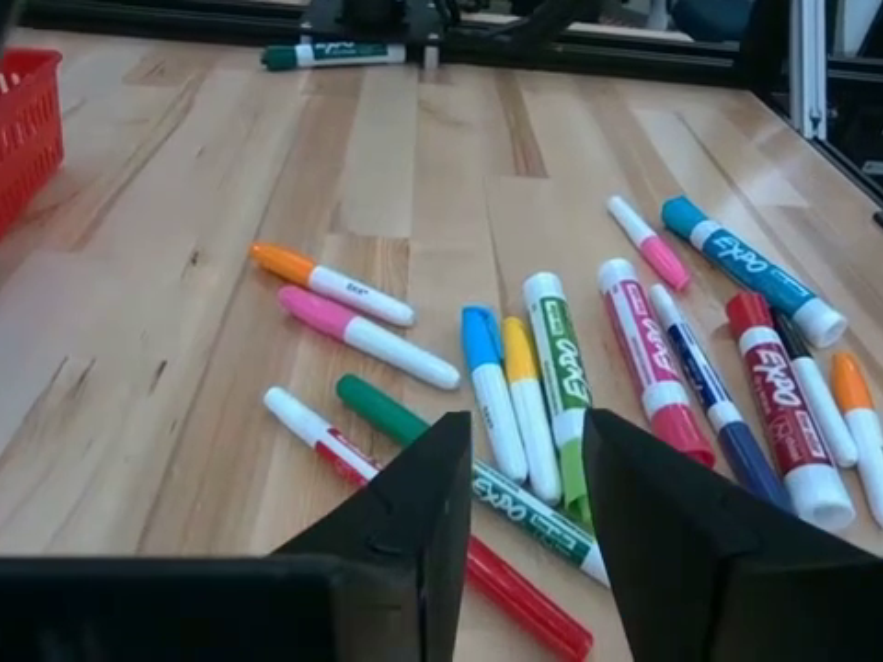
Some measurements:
Is the green marker less than 20 cm from where the fingers end? (Y/N)
Answer: Y
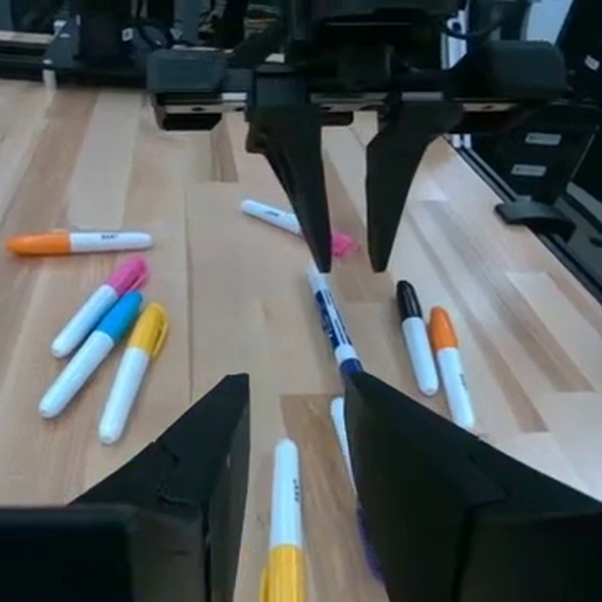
Is the yellow-capped marker at pixel (286, 527) less than 20 cm from where the fingers end? (Y/N)
Answer: Y
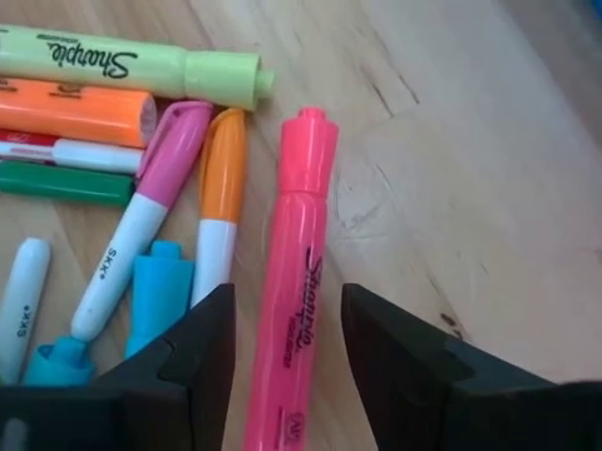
Is the orange-capped pen at pixel (218, 199) less than 8 cm from where the fingers end? (Y/N)
Answer: Y
